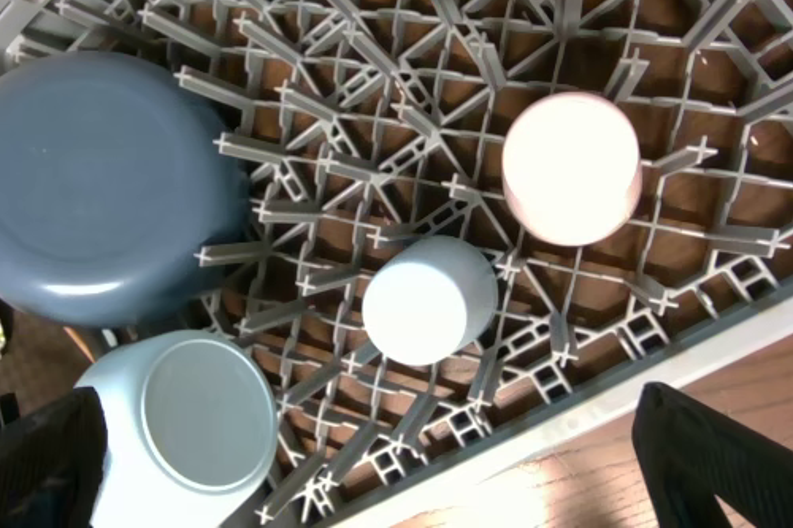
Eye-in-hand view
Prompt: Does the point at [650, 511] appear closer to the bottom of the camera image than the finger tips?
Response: Yes.

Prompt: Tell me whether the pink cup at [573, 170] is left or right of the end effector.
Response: Right.

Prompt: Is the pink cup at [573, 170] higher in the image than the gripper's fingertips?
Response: Yes.

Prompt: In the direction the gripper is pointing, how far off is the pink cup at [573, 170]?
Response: 15.0 cm.

